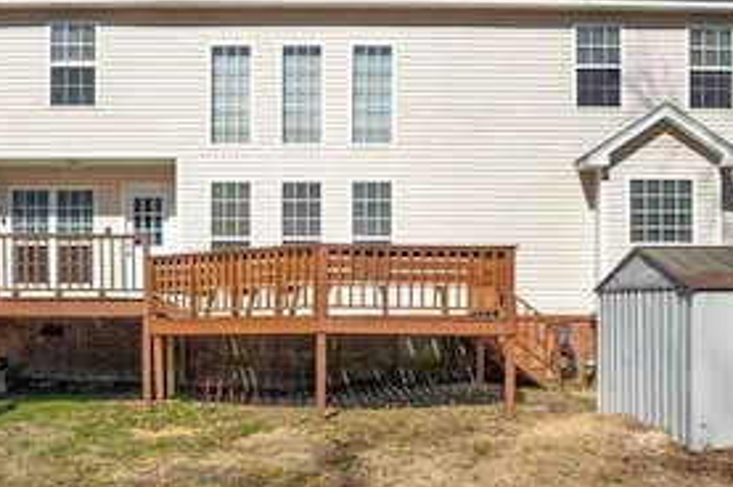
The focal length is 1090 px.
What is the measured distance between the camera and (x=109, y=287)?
47.0ft

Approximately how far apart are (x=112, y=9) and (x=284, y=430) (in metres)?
8.23

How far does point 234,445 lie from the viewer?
10.5 meters

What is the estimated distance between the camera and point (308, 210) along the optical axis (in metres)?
16.8

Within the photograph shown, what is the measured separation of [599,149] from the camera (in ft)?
53.6

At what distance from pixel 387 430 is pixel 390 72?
7.44 m

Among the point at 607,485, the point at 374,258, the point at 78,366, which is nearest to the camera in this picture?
the point at 607,485

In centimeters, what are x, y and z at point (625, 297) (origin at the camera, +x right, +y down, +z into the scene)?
(273, 59, 1163)

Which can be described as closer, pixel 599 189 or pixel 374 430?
pixel 374 430

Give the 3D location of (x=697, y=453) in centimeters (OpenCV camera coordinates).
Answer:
(293, 187, 962)

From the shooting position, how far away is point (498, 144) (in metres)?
17.0

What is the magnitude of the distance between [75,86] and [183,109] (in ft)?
5.56

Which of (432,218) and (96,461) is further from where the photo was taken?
(432,218)

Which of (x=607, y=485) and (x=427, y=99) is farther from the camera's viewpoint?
(x=427, y=99)

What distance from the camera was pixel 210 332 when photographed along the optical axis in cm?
1330

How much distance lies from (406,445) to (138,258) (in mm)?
7167

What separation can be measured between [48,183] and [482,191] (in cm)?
671

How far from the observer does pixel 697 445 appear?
971 cm

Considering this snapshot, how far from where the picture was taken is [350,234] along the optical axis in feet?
54.9

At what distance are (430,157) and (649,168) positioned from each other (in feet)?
10.6

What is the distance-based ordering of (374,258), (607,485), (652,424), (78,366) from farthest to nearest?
(78,366), (374,258), (652,424), (607,485)

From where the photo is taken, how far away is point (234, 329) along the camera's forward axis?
43.0 ft

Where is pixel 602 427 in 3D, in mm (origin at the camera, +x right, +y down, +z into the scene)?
(2334, 1828, 10773)
